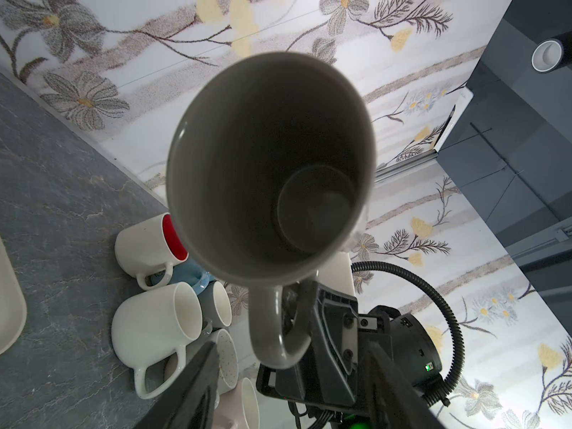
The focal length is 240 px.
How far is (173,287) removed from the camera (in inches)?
13.60

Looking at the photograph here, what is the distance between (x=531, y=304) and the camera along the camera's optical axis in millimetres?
726

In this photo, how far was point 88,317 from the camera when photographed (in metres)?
0.30

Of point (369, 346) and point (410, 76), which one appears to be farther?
point (410, 76)

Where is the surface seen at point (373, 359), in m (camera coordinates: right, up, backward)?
(0.029, -0.045, -0.079)

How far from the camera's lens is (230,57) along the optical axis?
0.43m

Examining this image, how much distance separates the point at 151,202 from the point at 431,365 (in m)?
0.56

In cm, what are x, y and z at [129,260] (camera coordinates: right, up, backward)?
(-24.0, -6.6, -37.7)

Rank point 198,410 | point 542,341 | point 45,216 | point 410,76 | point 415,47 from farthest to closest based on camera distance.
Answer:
point 542,341, point 410,76, point 415,47, point 45,216, point 198,410

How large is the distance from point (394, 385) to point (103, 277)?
398 mm

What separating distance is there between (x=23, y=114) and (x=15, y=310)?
0.769ft

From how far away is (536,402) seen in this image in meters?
0.64

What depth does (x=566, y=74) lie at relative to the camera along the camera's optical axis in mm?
1508

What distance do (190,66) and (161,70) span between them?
0.157 feet

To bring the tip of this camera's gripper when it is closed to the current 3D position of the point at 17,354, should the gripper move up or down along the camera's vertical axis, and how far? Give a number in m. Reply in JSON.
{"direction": "down", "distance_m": 0.066}

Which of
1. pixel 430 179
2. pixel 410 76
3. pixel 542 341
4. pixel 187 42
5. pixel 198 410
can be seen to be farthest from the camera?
pixel 430 179

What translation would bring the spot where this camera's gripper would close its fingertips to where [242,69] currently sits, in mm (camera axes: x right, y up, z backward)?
(-16, 93, 18)

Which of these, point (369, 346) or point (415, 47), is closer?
point (369, 346)

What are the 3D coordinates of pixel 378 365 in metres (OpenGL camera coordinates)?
(0.030, -0.045, -0.076)

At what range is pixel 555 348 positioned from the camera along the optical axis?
0.68 m

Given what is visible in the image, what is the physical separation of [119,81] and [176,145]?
0.45m

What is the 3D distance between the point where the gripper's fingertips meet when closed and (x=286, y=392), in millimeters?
83

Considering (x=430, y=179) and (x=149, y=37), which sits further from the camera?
(x=430, y=179)

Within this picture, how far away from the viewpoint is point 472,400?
65.9cm

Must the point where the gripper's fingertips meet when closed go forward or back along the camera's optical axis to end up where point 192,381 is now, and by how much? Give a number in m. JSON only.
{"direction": "back", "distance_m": 0.024}

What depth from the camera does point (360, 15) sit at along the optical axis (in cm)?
45.5

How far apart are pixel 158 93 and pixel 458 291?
0.96 m
